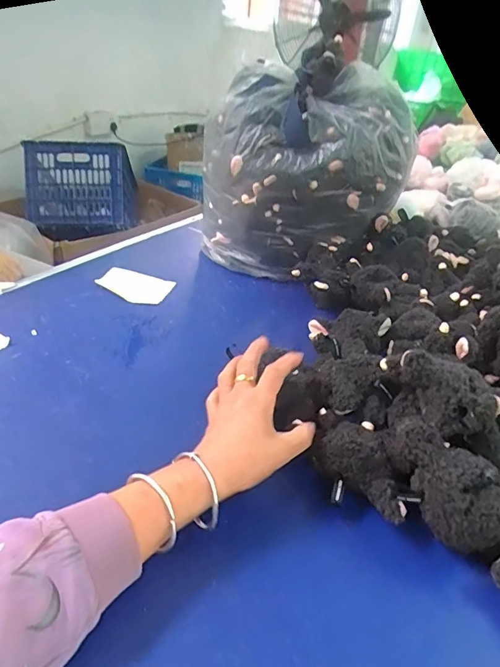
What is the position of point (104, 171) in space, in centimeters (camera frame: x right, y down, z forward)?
(-50.4, -55.9, 156.4)

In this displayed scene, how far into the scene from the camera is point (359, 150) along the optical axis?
2.366 ft

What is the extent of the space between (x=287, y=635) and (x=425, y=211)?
1086 millimetres

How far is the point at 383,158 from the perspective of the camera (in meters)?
0.748

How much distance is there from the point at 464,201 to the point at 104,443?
1062mm

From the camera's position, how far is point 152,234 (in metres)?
0.965

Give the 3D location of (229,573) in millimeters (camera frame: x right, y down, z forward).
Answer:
(-17, 198, 375)

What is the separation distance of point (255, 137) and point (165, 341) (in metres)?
0.376

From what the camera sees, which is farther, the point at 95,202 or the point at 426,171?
the point at 95,202

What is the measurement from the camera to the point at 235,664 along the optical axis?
0.324 m

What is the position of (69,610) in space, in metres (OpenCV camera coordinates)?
(-0.120, 0.185, 0.302)

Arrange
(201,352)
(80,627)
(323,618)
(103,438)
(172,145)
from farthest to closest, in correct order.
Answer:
1. (172,145)
2. (201,352)
3. (103,438)
4. (323,618)
5. (80,627)

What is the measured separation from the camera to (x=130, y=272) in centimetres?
79.0

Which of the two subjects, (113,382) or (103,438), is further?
(113,382)

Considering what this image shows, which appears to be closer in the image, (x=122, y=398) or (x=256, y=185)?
(x=122, y=398)

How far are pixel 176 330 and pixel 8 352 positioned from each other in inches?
8.85

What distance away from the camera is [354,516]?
16.87 inches

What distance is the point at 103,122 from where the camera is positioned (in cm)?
201.3

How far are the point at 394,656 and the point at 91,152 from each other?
1.553 meters

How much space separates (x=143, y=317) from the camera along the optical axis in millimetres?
695

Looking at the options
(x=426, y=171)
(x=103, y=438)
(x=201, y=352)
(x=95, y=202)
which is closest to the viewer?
(x=103, y=438)

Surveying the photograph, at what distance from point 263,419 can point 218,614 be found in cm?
15.8

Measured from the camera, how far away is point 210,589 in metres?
0.362
